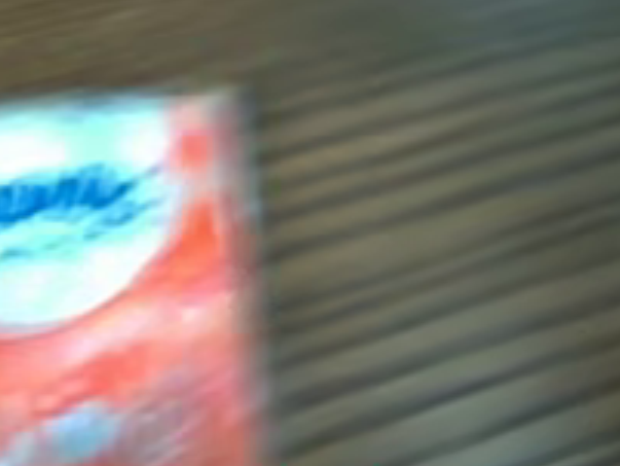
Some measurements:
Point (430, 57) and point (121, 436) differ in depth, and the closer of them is point (121, 436).
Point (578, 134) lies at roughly 181mm from the camera.
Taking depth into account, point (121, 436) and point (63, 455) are 8mm apart.
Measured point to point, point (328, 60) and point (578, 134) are 49mm apart.
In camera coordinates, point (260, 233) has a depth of 162mm.
